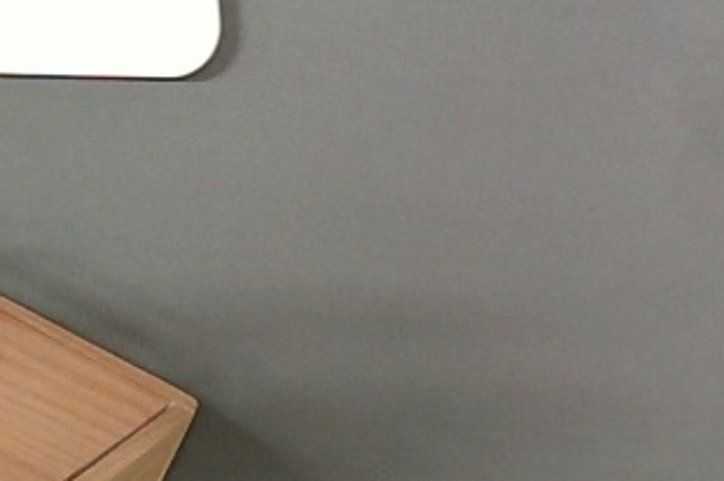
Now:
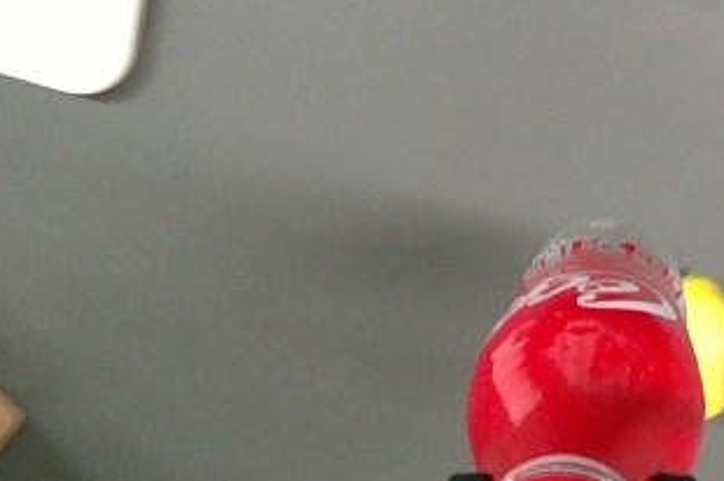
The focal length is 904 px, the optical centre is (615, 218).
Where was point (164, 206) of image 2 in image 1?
[283, 164]
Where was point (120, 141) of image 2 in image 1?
[226, 113]
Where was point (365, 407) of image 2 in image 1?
[518, 305]
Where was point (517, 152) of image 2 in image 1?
[604, 24]
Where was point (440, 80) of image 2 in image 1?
out of view
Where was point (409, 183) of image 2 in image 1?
[510, 80]
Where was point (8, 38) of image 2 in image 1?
[96, 43]
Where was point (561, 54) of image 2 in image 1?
out of view
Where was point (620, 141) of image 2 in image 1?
out of view
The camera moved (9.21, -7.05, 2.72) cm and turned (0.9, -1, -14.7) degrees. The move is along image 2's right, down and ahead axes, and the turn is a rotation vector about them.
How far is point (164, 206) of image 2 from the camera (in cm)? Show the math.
Same point in image 1: (283, 164)
Lens distortion: small
With the camera's turn undone = (283, 164) rotated by (-0.9, 1, 14.7) degrees = (324, 99)
Disparity in x = 324 - 164 = 160 px
Pixels from centre = 324 - 615 = -291 px
Depth = (focal length · move right - pixels from centre · move ahead) / disparity = (904 · 9.21 - (-291) · 2.72) / 160 = (8325.84 - (-791.52)) / 160 = 9117.36 / 160 = 57.0 cm
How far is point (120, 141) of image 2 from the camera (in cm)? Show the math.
Same point in image 1: (226, 113)
Lens distortion: small
With the camera's turn undone = (226, 113) rotated by (-0.9, 1, 14.7) degrees = (282, 36)
Disparity in x = 282 - 120 = 162 px
Pixels from centre = 282 - 615 = -333 px
Depth = (focal length · move right - pixels from centre · move ahead) / disparity = (904 · 9.21 - (-333) · 2.72) / 162 = (8325.84 - (-905.76)) / 162 = 9231.6 / 162 = 57.0 cm
